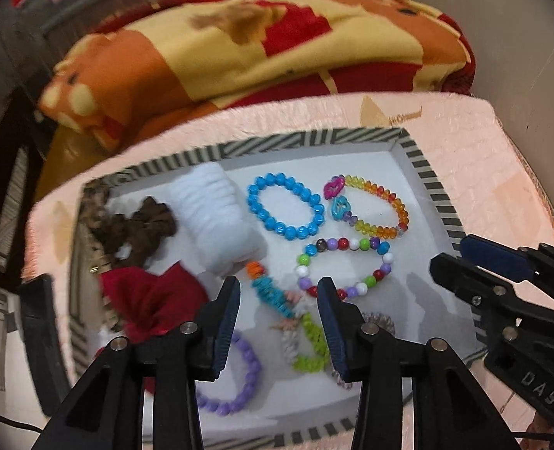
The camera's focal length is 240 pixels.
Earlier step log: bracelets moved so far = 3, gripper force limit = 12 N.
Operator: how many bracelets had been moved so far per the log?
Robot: The log says 3 bracelets had been moved.
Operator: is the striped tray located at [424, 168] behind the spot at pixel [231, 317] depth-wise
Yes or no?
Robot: yes
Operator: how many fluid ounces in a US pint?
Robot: There are 16 US fluid ounces in a US pint.
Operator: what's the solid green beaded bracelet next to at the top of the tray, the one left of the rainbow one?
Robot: That bracelet is blue, not green, and it sits next to the orange-and-yellow multicolored one.
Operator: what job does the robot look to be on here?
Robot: Sorting or picking up beaded bracelets
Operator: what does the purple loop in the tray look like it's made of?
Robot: It looks like it's made of purple beads strung together.
